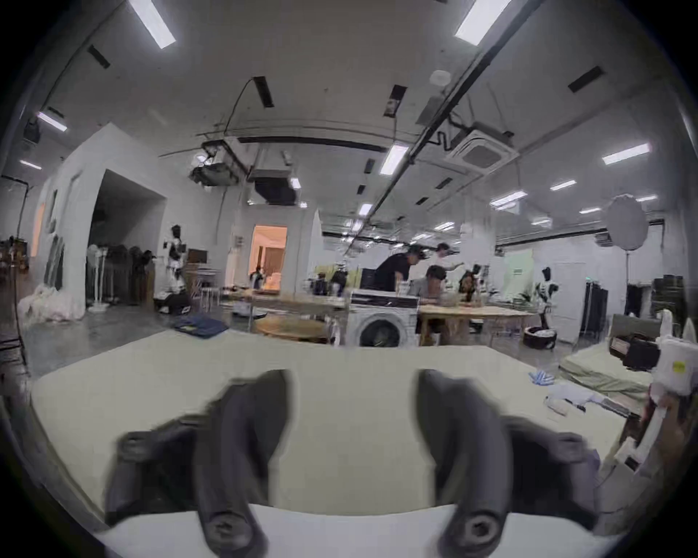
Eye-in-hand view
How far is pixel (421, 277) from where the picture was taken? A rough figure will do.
104 inches.
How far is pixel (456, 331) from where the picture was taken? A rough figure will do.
96 inches.
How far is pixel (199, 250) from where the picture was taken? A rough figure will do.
177 inches.
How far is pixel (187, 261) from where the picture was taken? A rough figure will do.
161 inches.
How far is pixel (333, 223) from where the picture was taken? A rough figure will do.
365 inches.
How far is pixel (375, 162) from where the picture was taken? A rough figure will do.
271 inches.
